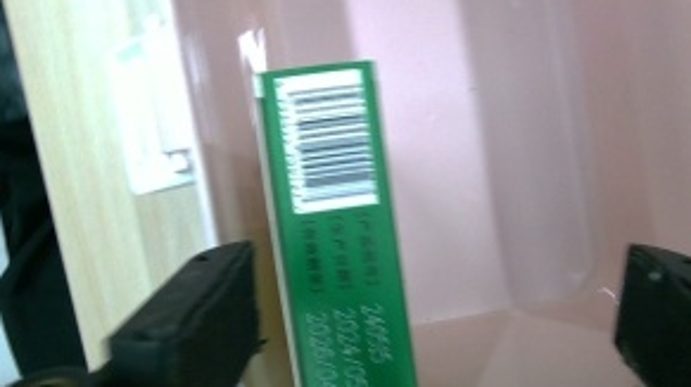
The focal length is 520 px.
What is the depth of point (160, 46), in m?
0.14
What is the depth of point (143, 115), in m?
0.16
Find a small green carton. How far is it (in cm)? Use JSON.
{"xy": [333, 224], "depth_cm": 12.4}
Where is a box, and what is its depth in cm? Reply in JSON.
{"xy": [604, 84], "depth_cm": 24.8}
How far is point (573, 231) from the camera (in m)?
0.26
